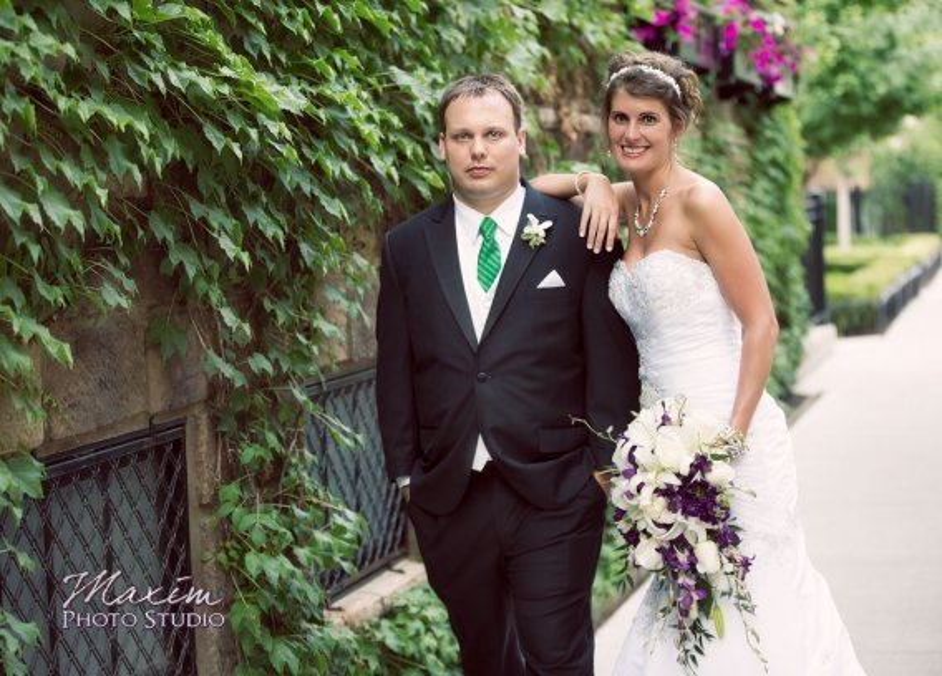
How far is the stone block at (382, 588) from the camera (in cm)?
481.8
